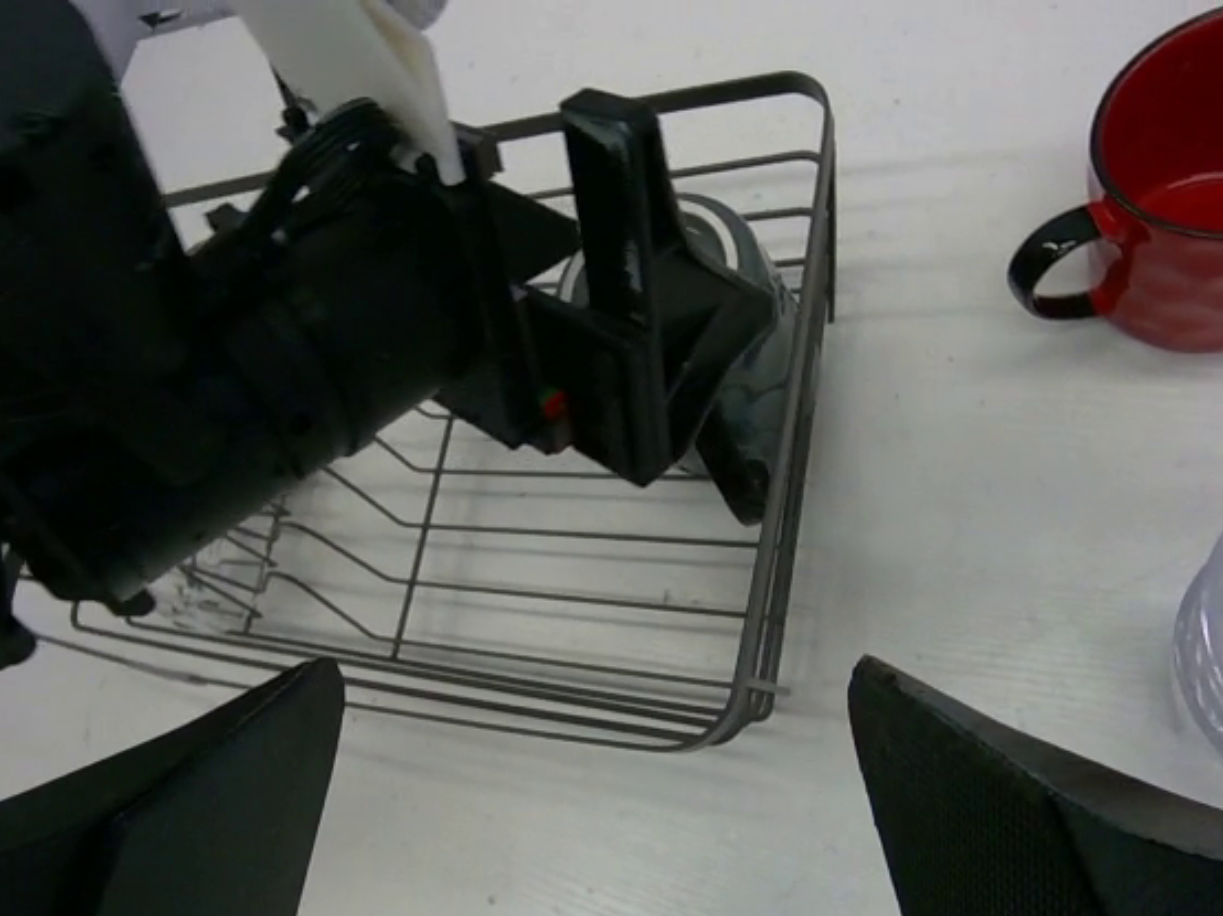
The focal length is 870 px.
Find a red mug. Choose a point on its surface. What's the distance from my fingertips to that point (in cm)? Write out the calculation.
Where the fingertips would meet: pixel (590, 648), depth ≈ 14.9 cm
Red mug: pixel (1221, 89), depth ≈ 30.2 cm
Forward = object depth - fingertip depth = 30.2 - 14.9 = 15.3 cm
Right of the fingertips ≈ 22.1 cm
Down from the fingertips ≈ -17.8 cm
Total distance = √(forward² + right² + down²) = √(15.3² + 22.1² + (-17.8)²) = 32.2 cm
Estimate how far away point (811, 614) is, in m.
0.37
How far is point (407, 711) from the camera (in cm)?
44.7
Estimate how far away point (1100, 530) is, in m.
0.33
